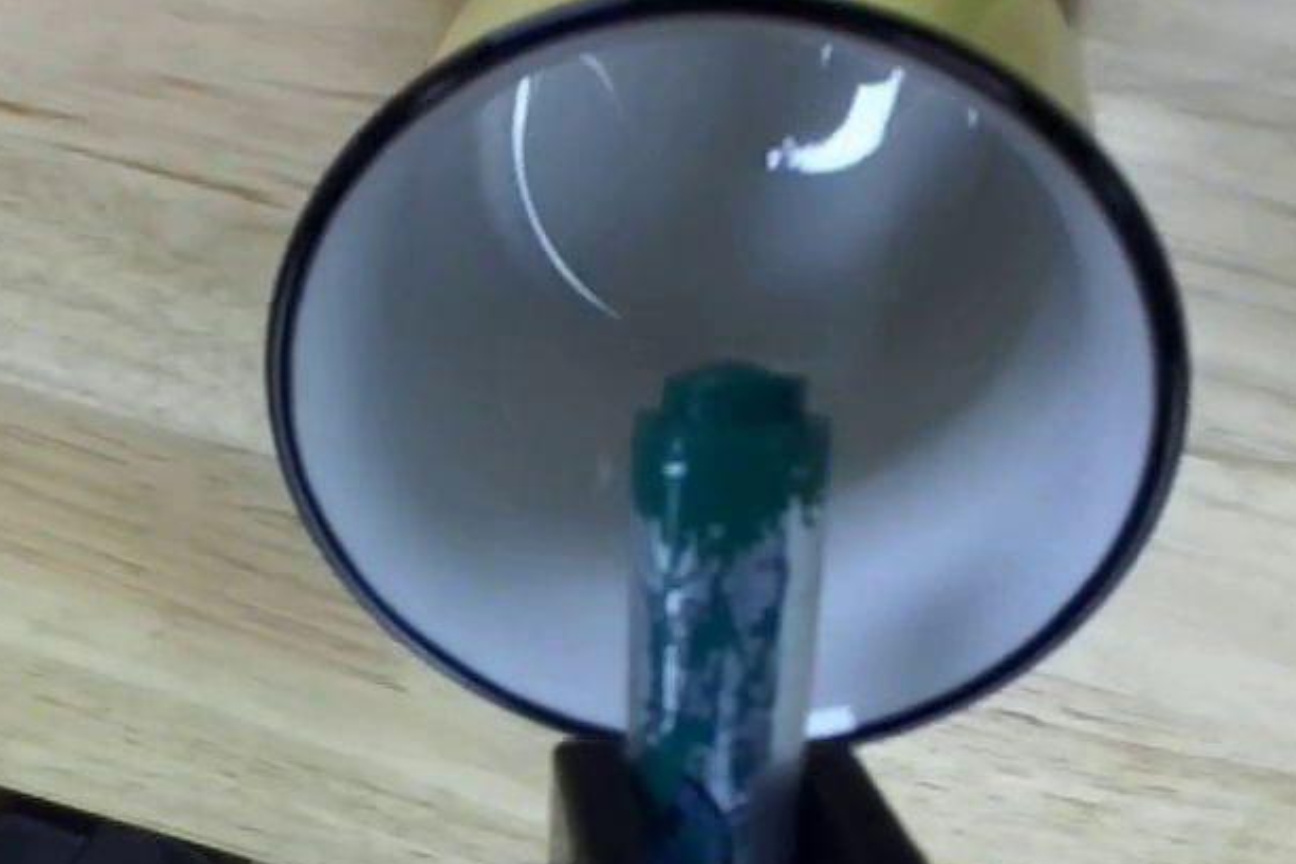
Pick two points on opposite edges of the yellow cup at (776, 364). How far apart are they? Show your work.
Physical span ≈ 9.3 cm
Endpoints: (269, 352), (1186, 374)
Apparent span = √((1186 - 269)² + (374 - 352)²) = 917 px
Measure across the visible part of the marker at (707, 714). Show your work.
Physical span ≈ 1.8 cm
Endpoints: (629, 713), (806, 717)
Apparent span = √((806 - 629)² + (717 - 713)²) = 177 px
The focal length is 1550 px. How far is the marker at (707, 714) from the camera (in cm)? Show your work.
Depth = focal length · physical span / apparent span = 1550 · 1.8 / 177 = 15.8 cm
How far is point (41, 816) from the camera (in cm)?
115.8
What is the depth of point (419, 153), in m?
0.159
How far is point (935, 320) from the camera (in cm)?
22.3
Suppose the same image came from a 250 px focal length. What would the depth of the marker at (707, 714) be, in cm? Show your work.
Depth = focal length · physical span / apparent span = 250 · 1.8 / 177 = 2.5 cm
